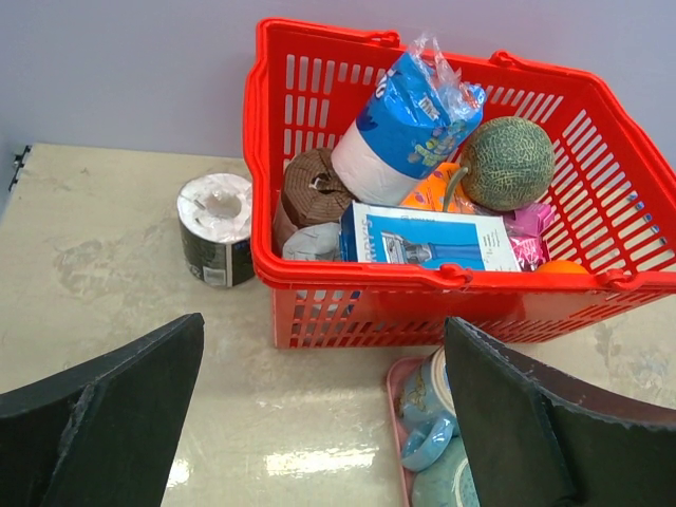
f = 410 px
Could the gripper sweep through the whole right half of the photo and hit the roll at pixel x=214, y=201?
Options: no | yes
no
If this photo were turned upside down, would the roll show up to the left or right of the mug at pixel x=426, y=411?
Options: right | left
right
